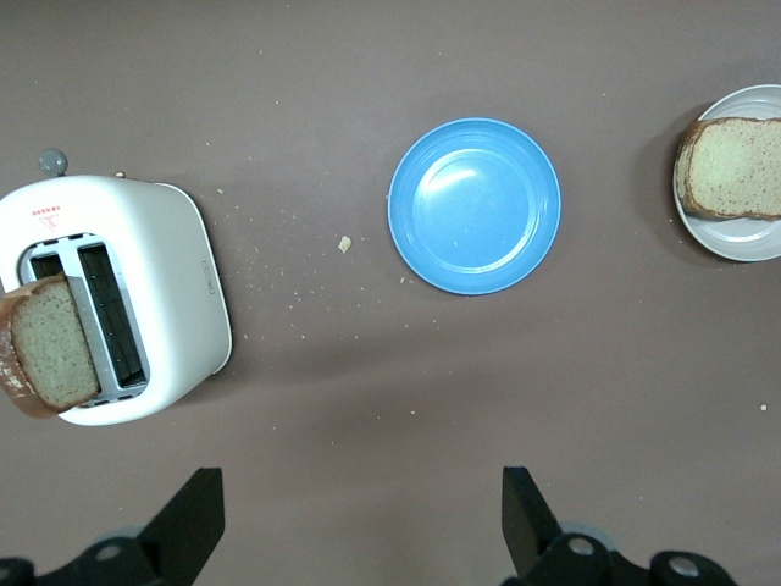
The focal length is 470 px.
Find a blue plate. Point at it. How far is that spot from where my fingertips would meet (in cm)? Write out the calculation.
Where the fingertips would meet: at (364, 476), depth ≈ 16.4 cm
Blue plate: at (476, 195), depth ≈ 55.2 cm
Ahead = object depth − fingertip depth = 55.2 − 16.4 = 38.8 cm
Right of the fingertips ≈ 10.6 cm
Down from the fingertips ≈ -18.1 cm
Total distance = √(ahead² + right² + down²) = √(38.8² + 10.6² + (-18.1)²) = 44.1 cm
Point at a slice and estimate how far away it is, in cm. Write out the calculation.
Location: (46, 369)
Opposite edges: (20, 288), (58, 411)
Size in pixels = √((58 − 20)² + (411 − 288)²) = 129 px
Real size ≈ 10.1 cm
Depth = focal length × real size ÷ size in pixels = 470 × 10.1 ÷ 129 = 36.8 cm
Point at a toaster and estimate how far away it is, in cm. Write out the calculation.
Location: (126, 238)
Opposite edges: (81, 176), (146, 415)
Size in pixels = √((146 − 81)² + (415 − 176)²) = 248 px
Real size ≈ 21.4 cm
Depth = focal length × real size ÷ size in pixels = 470 × 21.4 ÷ 248 = 40.6 cm
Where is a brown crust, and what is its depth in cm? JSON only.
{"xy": [15, 383], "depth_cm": 34.4}
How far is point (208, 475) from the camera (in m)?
0.144
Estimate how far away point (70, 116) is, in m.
0.537
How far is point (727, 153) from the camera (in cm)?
52.3
